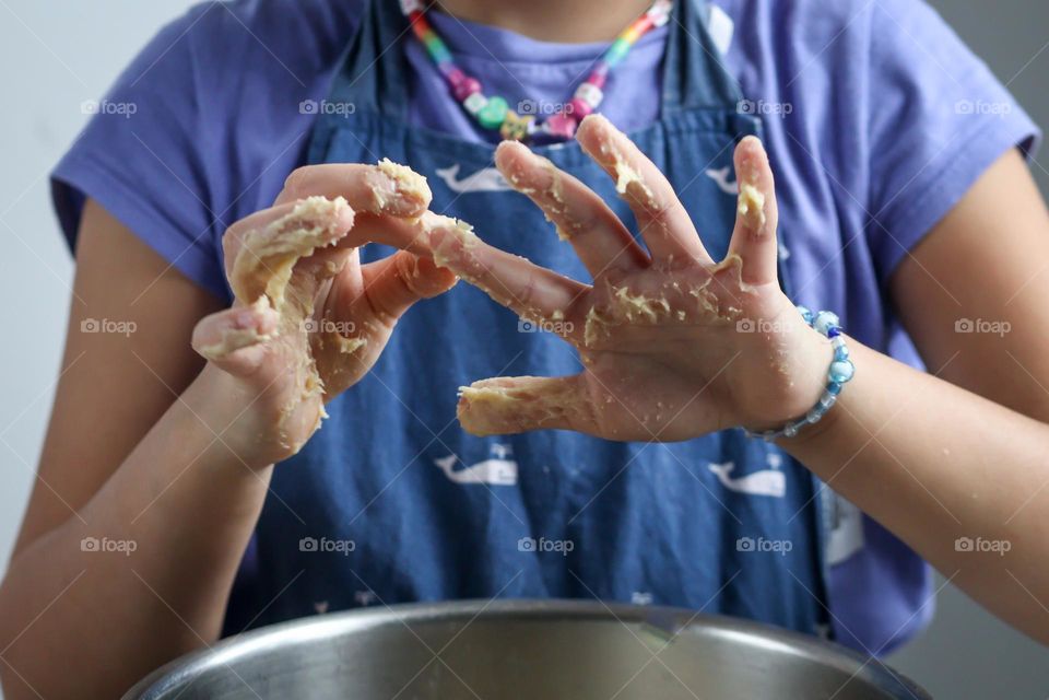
How far into the scene is the beaded bracelet near (833, 375), counting from the camera?
Roughly 67.5 centimetres.
Checking: how far is the spot at (786, 590) from my camera right now?
Roughly 83.2 centimetres.
need distance the spot at (786, 590) to the beaded bracelet near (833, 375)
Roughly 18.7 centimetres.
Give me the depth of the spot at (127, 166).
Roughly 84.0 centimetres.
From where this photo was taken, how far away is the spot at (978, 500)?
Roughly 74.9 centimetres.
What's the depth of the spot at (818, 148) in this frame?
Roughly 84.6 centimetres.
